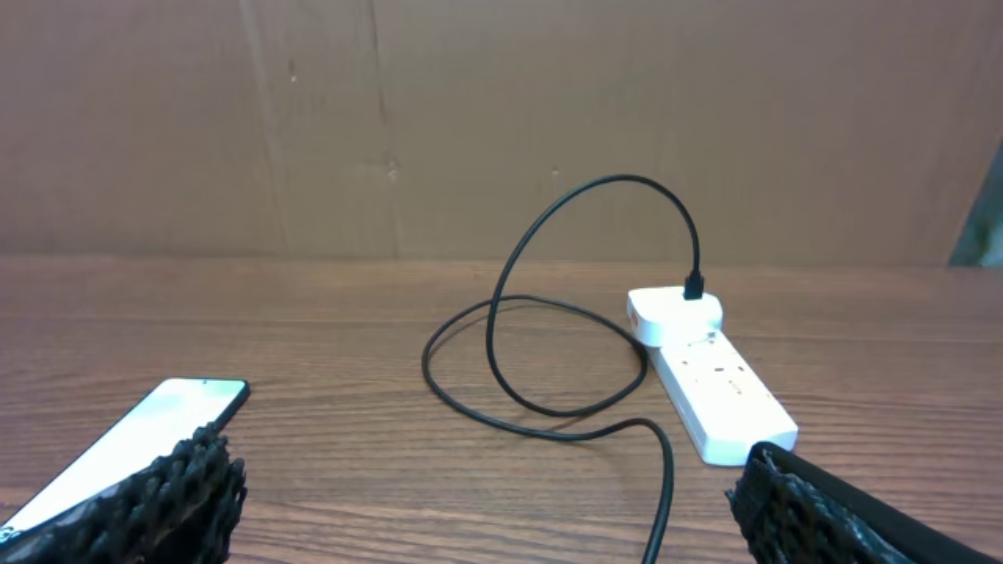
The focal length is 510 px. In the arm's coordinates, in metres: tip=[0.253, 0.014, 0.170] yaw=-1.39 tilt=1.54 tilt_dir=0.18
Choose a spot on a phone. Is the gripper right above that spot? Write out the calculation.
Phone: at (190, 401)
Spot straight below the gripper: below the image
Error right in the image ≈ -0.239 m
Error up in the image ≈ 0.231 m
Image right, in the arm's axes = (cos(yaw), sin(yaw)) = (cos(-1.39), sin(-1.39)) = (0.180, -0.984)
Image up, in the arm's axes = (-sin(yaw), cos(yaw)) = (0.984, 0.180)
Move = error right × image right + error up × image up = -0.239 × (0.180, -0.984) + 0.231 × (0.984, 0.180) = (0.184, 0.277) m
Goal = tip + move = (0.253, 0.014) + (0.184, 0.277) = (0.437, 0.291) m
Length of the move = √(0.184² + 0.277²) = 0.333 m
Lined up (within 0.02 m)? 0.333 ≥ 0.02, so no
